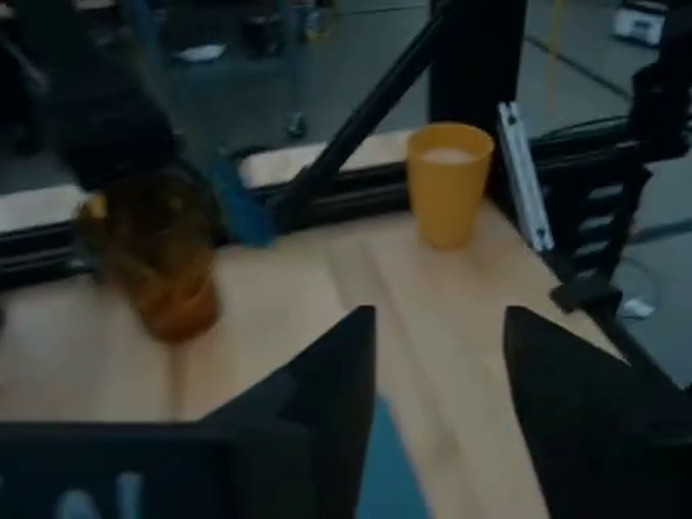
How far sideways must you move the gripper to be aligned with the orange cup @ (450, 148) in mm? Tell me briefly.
Roughly 34 millimetres to the right.
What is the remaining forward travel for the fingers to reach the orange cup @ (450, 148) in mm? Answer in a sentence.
It's 390 millimetres.
